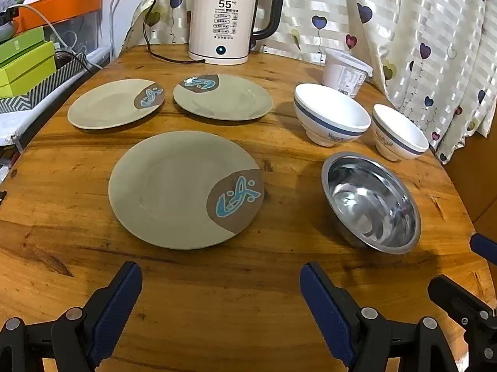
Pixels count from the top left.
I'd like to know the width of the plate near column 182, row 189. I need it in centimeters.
14.8 centimeters
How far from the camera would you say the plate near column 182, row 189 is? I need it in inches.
9.0 inches
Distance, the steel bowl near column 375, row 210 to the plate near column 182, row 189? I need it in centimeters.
22.0 centimeters
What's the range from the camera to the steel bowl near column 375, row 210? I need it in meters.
0.234 meters
